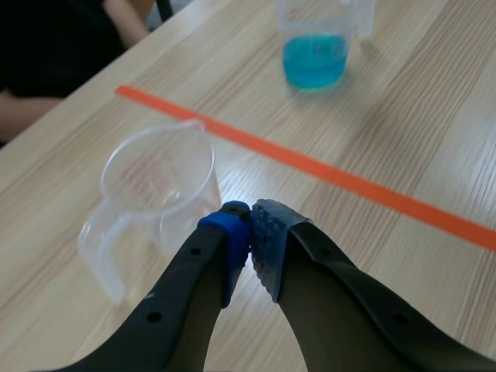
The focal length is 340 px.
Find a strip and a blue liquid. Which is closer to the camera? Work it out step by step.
Strip: pixel (455, 225), depth ≈ 28.4 cm
Blue liquid: pixel (313, 59), depth ≈ 37.5 cm
Comparison: 28.4 < 37.5
Answer: strip
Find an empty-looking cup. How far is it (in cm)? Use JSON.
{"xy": [159, 182], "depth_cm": 35.4}
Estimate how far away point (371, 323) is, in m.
0.055
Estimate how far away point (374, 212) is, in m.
0.305
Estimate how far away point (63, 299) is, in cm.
31.0
